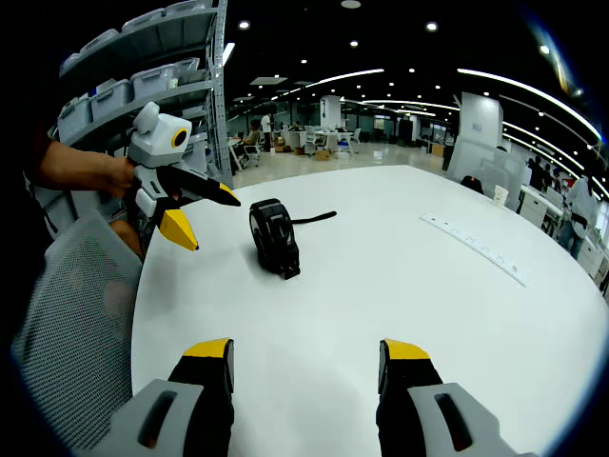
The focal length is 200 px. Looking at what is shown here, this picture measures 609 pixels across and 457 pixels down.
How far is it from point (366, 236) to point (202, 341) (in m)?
0.299

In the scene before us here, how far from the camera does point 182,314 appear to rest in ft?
0.688

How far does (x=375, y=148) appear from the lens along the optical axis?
15.740 ft

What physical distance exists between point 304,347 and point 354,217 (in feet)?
0.958

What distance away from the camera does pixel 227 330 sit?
0.644 feet

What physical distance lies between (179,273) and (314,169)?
3.569 m

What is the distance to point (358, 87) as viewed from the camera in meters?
4.528

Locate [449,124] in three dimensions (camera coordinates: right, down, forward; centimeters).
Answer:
(415.4, -344.5, 401.5)

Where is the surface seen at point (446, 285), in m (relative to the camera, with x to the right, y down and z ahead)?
(0.200, 0.061, 0.235)

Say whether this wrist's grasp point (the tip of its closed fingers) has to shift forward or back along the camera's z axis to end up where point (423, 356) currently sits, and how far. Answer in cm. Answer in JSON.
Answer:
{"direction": "back", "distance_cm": 5.1}

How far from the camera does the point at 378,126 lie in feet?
17.159

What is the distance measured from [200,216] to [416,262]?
48.1 centimetres

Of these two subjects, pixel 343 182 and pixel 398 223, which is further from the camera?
pixel 343 182

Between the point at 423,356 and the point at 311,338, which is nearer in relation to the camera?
the point at 423,356

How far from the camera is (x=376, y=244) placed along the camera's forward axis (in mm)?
325

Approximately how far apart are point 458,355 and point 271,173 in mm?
3738

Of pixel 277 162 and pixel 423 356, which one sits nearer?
pixel 423 356

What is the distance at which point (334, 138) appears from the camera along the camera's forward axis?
4.473m

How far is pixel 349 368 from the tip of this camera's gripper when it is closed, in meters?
0.075

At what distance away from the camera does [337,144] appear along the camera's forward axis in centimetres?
455.4

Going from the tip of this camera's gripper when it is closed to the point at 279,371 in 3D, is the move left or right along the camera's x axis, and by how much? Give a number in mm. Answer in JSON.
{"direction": "left", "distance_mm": 30}

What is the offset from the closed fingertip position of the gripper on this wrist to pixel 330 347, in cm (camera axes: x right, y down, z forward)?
(1.9, 4.3, 5.4)

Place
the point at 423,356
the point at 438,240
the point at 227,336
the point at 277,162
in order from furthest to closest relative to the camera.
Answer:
the point at 277,162, the point at 438,240, the point at 227,336, the point at 423,356

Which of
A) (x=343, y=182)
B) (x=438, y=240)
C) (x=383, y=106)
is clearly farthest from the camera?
(x=383, y=106)

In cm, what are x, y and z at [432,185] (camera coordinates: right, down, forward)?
(47.0, -21.4, 62.9)

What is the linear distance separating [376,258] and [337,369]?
0.182 m

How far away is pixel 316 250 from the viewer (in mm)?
315
